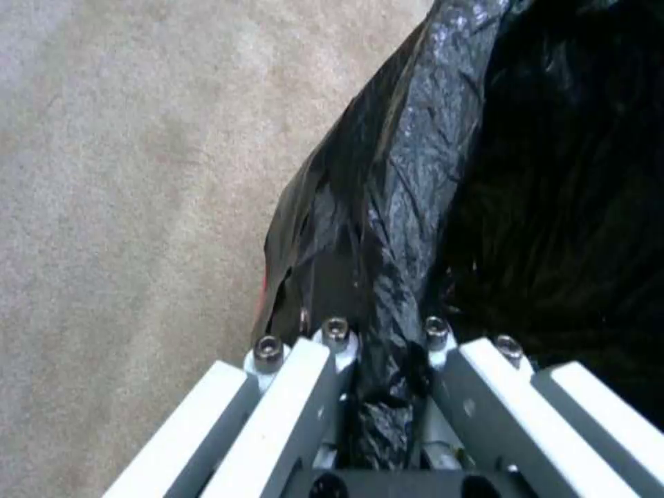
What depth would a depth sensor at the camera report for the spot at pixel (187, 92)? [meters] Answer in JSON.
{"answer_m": 0.476}
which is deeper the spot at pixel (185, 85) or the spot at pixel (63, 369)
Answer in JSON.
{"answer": "spot at pixel (185, 85)"}
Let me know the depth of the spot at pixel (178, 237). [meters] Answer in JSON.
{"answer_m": 0.397}
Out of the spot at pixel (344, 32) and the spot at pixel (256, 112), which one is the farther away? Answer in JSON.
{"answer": "spot at pixel (344, 32)"}
